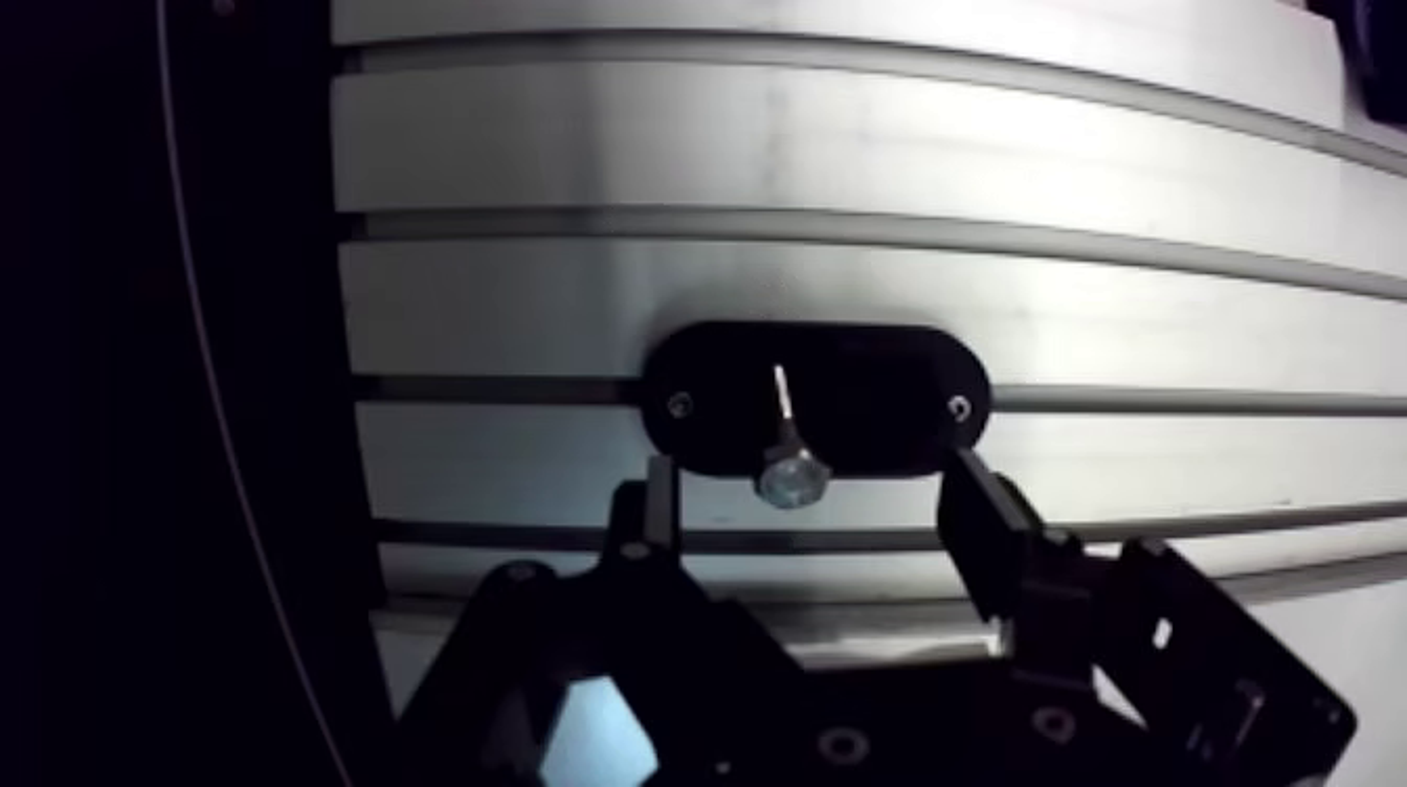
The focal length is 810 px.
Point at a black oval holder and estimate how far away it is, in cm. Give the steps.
Position in the image: (886, 381)
Opposite edges: (641, 397), (991, 403)
Span in pixels = √((991 - 641)² + (403 - 397)²) = 350 px
Physical span ≈ 10.4 cm
Distance from the camera = focal length × physical span / span in pixels = 810 × 10.4 / 350 = 24.1 cm
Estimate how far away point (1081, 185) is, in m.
0.215
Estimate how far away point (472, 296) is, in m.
0.227
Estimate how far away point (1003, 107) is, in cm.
20.8
